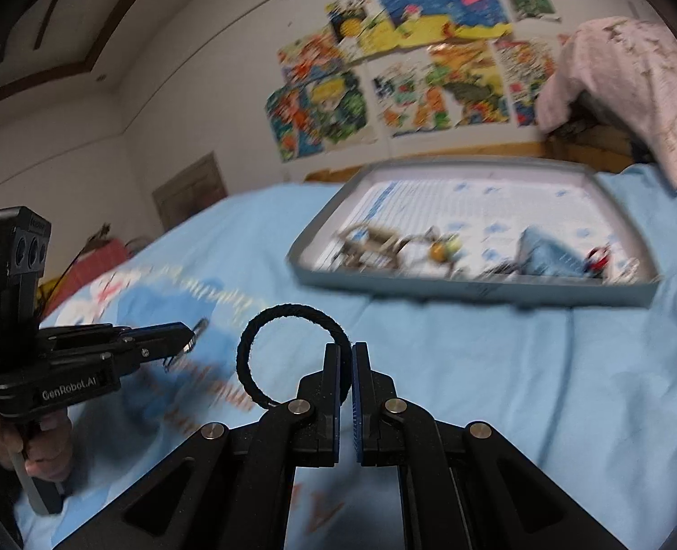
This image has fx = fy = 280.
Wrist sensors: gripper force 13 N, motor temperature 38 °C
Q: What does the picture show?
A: A black gripper holds a dark ring above a light blue cloth, with a shallow tray of small items behind it, another gripper at the left and colorful pictures on the wall.
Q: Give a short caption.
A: Gripper holding a black ring
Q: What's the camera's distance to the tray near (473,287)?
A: 187 mm.
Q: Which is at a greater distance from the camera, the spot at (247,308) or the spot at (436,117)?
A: The spot at (436,117).
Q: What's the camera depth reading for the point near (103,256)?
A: 1488 mm.
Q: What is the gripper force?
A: The gripper force is 13 N.
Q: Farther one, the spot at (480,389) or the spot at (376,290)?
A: The spot at (376,290).
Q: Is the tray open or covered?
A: Open
